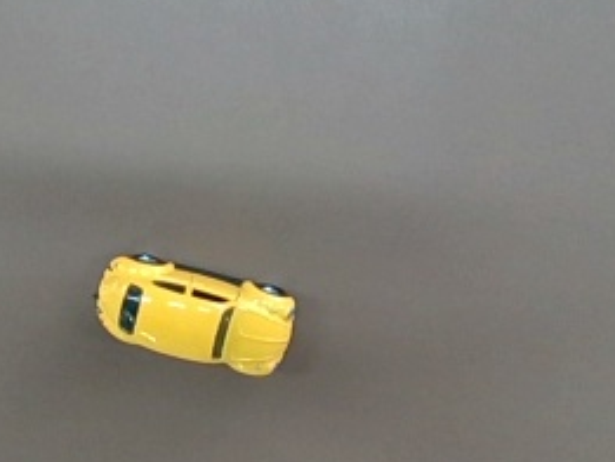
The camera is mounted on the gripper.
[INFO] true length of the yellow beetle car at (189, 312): 10.6 centimetres.
